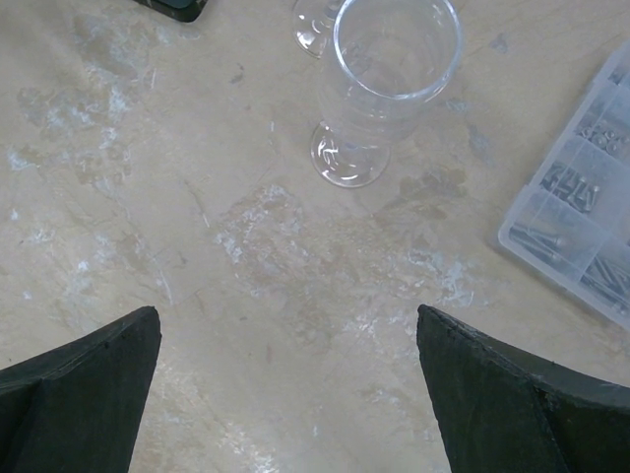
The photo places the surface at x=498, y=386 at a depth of 9.0 cm.
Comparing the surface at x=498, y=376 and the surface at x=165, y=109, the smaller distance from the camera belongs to the surface at x=498, y=376.
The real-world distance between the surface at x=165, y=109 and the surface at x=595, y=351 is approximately 42.0 cm.
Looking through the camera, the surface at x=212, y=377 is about 35.0 cm away.
